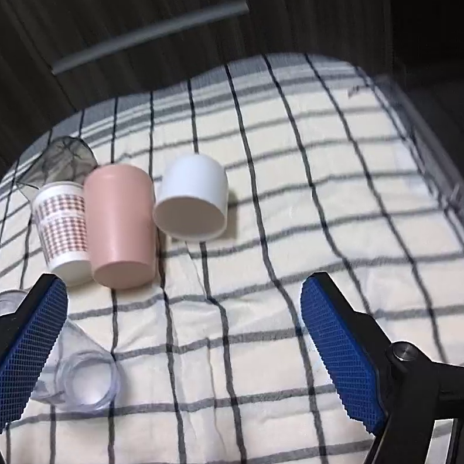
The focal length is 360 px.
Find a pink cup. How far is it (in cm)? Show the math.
Position in the image: (118, 193)
Opposite edges: (117, 164), (125, 288)
Size in pixels = sqrt((125 - 117)^2 + (288 - 164)^2) = 124 px
Physical size ≈ 12.1 cm
Depth = focal length * physical size / size in pixels = 360 * 12.1 / 124 = 35.1 cm
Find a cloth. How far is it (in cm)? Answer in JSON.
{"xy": [228, 434], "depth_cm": 22.0}
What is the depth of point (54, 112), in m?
1.106
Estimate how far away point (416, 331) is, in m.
0.221
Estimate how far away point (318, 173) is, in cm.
35.8
